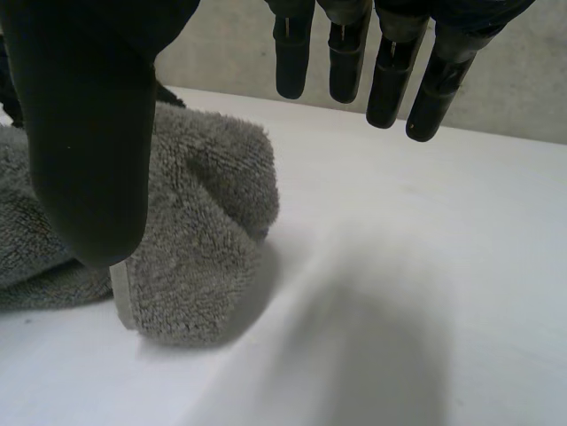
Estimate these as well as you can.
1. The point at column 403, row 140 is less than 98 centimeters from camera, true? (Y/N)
Y.
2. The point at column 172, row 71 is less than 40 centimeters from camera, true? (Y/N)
N.
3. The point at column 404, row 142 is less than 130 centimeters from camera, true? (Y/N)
Y.
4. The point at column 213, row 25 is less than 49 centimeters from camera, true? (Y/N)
N.
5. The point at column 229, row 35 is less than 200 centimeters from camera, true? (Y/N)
Y.
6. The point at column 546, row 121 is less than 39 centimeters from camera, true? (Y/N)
N.
